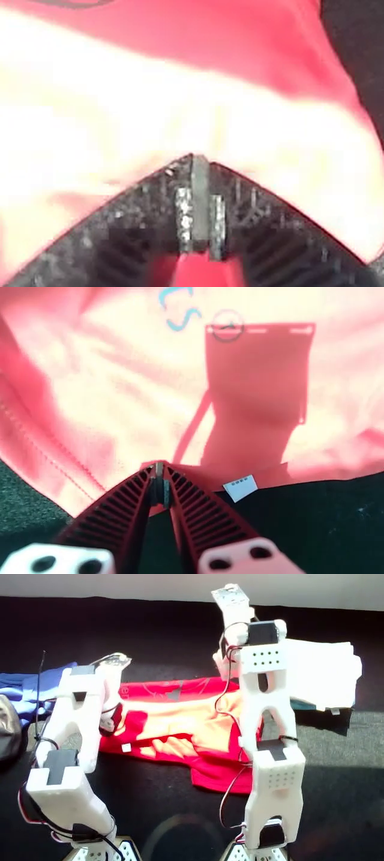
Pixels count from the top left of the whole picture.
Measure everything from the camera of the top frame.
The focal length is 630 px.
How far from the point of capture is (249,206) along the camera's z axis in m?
0.122

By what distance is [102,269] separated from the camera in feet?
0.336

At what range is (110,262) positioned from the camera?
105mm

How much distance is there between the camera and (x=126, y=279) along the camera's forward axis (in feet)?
0.332

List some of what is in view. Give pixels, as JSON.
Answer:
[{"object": "red shirt", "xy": [64, 68]}]

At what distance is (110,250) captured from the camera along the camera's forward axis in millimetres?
108
